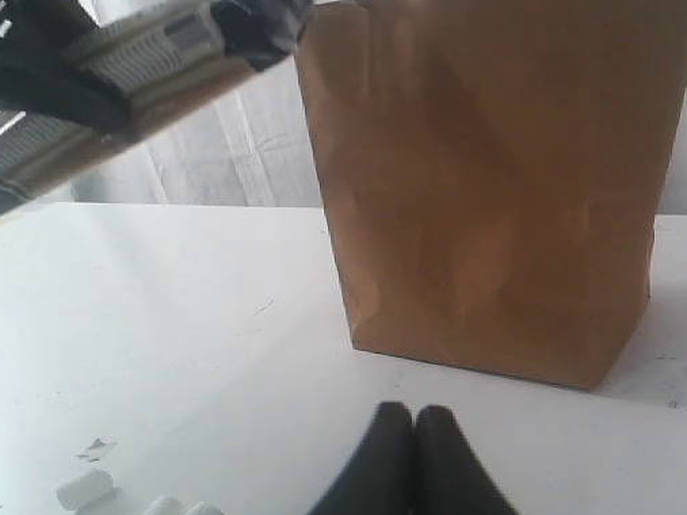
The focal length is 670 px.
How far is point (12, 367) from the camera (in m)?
0.689
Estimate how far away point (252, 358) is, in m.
0.611
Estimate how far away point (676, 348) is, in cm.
49.8
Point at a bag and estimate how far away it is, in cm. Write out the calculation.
Position in the image: (504, 168)
Edges: (307, 124), (662, 188)
Span in pixels = sqrt((662 - 307)^2 + (188 - 124)^2) = 361 px
Real span: about 25.2 cm
Depth = focal length * real span / span in pixels = 670 * 25.2 / 361 = 46.8 cm
